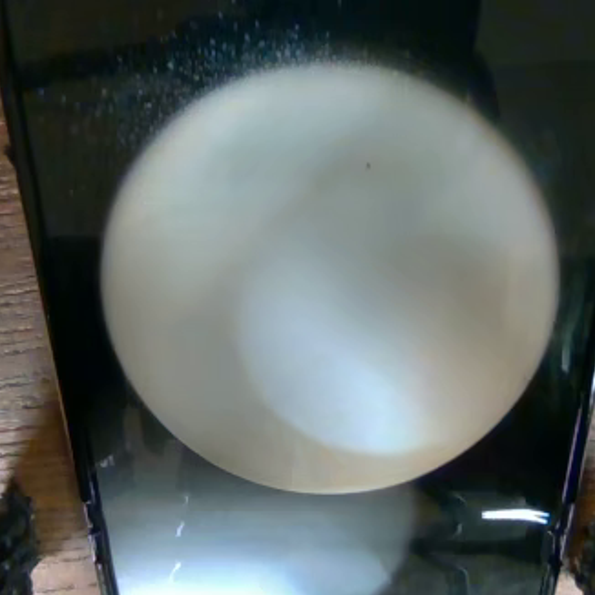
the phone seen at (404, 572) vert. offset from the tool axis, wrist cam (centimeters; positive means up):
-0.8
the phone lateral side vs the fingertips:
right
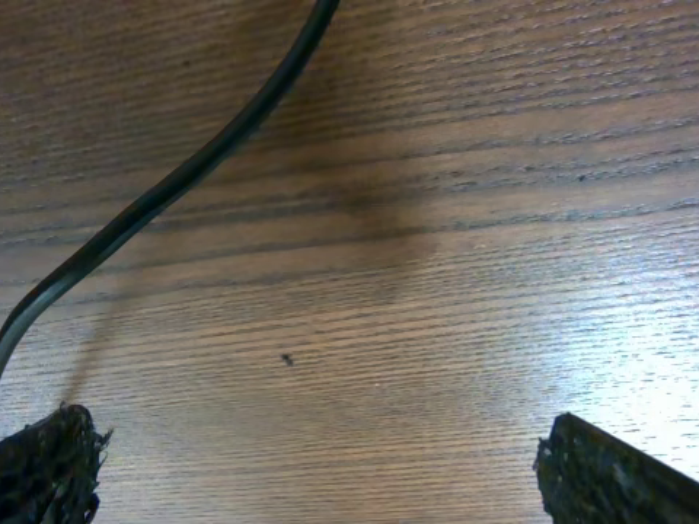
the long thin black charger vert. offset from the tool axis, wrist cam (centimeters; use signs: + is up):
3.4
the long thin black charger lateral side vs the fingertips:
left
